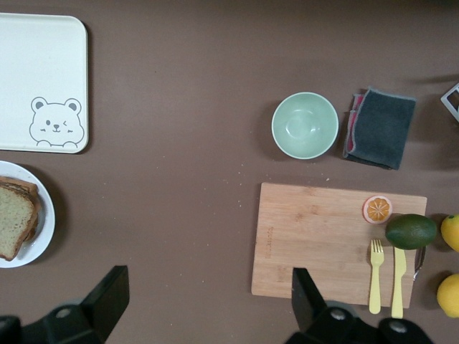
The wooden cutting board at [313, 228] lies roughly 43.6 cm from the fingertips.
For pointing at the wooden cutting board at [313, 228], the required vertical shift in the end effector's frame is down.
